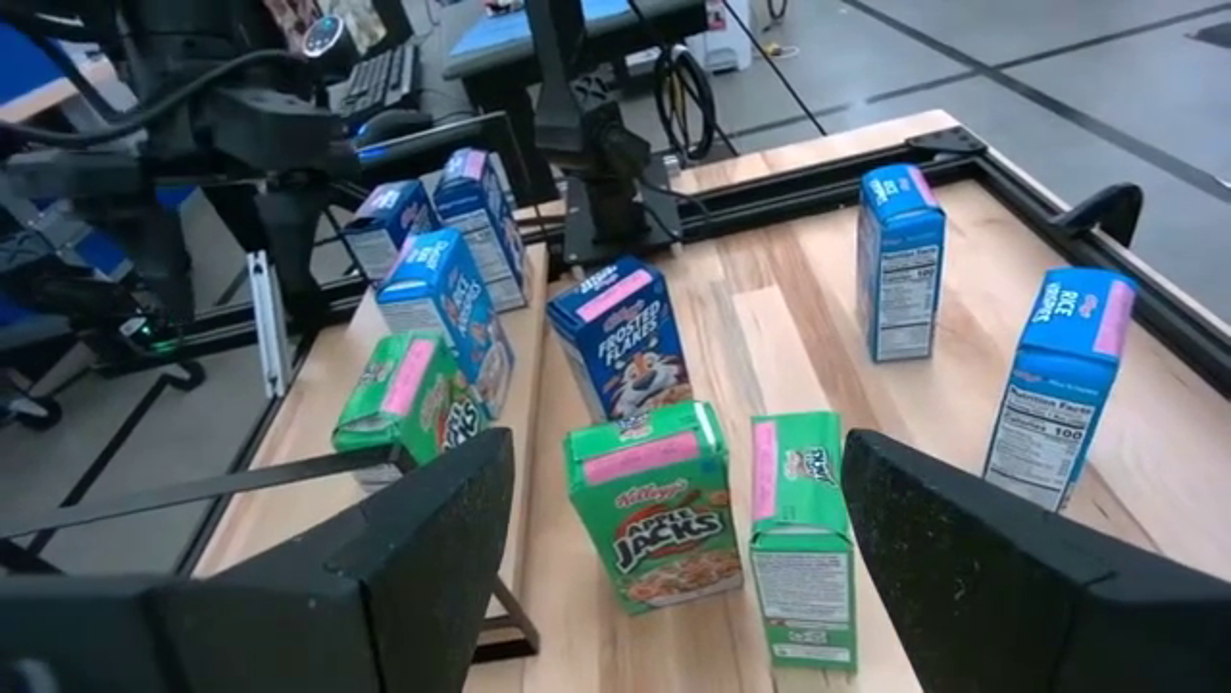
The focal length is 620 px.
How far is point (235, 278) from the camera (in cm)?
296.9
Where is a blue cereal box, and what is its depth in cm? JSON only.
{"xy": [1070, 347], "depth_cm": 28.3}
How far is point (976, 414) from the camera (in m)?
0.41
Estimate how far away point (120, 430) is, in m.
2.17
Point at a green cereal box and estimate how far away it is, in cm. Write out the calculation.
Pixel: (643, 461)
Edges: (586, 527), (728, 490)
Span in pixels = sqrt((728 - 586)^2 + (527 - 490)^2) = 147 px
Physical span ≈ 7.3 cm
Depth = focal length * physical span / span in pixels = 620 * 7.3 / 147 = 30.8 cm
